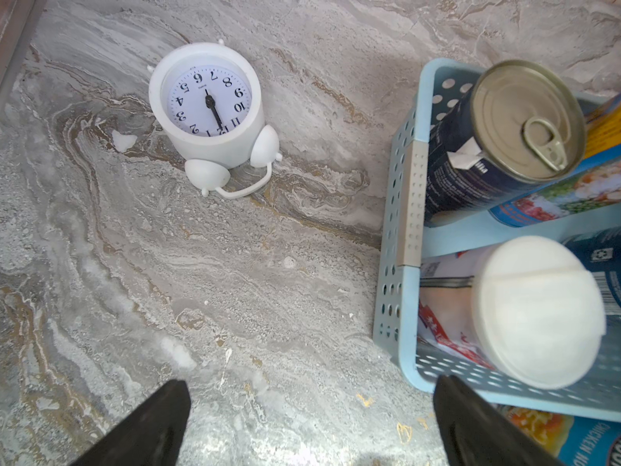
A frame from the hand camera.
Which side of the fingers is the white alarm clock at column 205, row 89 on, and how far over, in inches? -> 3.4 inches to the left
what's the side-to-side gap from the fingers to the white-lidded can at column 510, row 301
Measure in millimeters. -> 91 millimeters to the right
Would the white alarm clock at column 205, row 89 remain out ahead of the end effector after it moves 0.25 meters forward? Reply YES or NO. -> NO
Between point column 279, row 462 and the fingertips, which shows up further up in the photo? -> the fingertips
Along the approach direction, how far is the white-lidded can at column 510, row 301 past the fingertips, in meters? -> 0.032 meters
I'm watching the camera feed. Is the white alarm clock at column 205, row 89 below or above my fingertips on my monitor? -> above
